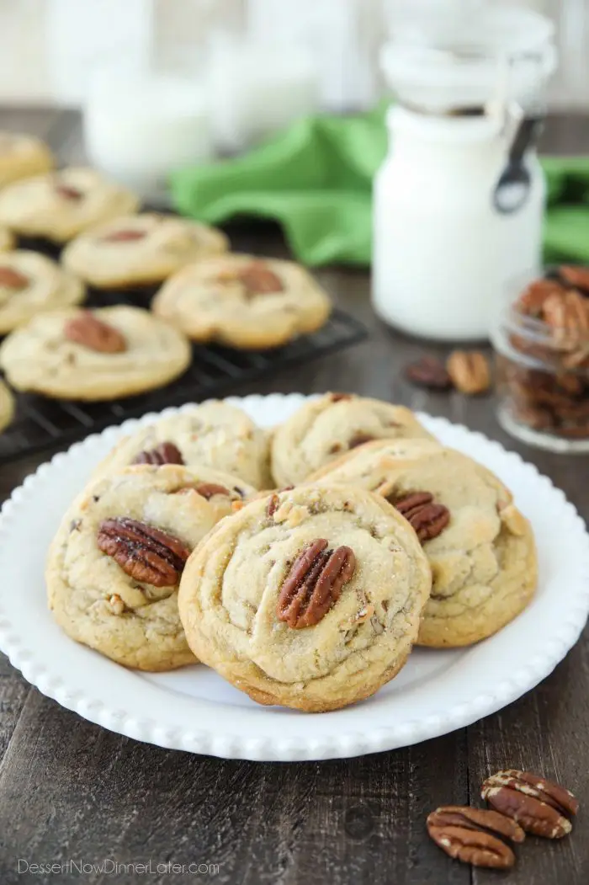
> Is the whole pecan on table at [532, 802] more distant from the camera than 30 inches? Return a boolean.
False
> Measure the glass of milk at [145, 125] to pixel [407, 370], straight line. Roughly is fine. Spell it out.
Eleven inches.
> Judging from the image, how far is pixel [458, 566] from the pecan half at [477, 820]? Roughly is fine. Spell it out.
Four inches.
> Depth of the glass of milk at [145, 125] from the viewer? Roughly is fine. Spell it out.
Thirty-eight inches.
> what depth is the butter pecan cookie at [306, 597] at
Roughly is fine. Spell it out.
Twenty inches.
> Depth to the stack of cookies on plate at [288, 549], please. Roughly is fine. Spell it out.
Twenty-one inches.
